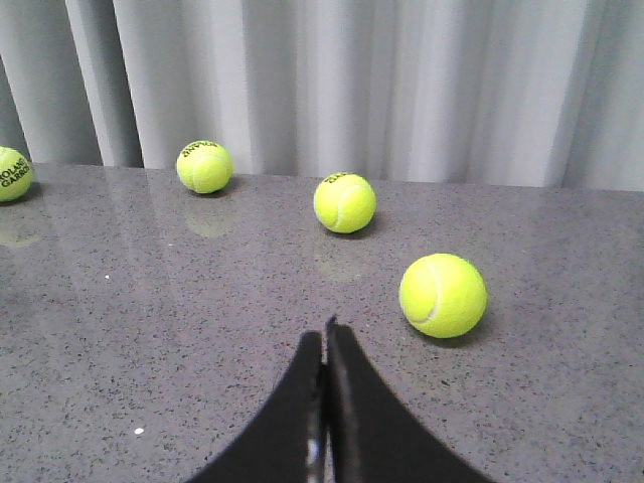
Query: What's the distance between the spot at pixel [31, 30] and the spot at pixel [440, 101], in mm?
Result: 542 millimeters
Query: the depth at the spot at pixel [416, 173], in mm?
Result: 680 millimeters
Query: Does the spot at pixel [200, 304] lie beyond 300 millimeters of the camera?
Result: Yes
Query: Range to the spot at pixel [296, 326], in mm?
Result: 409 millimeters
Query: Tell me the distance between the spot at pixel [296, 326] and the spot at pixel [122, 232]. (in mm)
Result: 264 millimeters
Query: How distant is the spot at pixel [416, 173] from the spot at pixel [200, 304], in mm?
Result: 368 millimeters
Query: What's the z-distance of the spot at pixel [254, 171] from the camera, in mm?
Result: 697 millimeters
